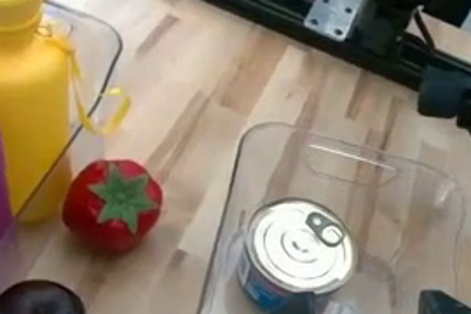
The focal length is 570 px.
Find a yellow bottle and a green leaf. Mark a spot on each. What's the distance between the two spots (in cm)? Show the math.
Yellow bottle: at (14, 60), depth ≈ 31.5 cm
Green leaf: at (119, 189), depth ≈ 38.5 cm
Offset across the image ≈ 7.8 cm
Depth offset = 38.5 − 31.5 = 7.0 cm
Total distance = √(offset across the image² + depth offset²) = √(7.8² + 7.0²) = 10.5 cm
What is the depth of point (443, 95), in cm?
49.0
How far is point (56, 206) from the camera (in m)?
0.411
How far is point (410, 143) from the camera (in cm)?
60.6
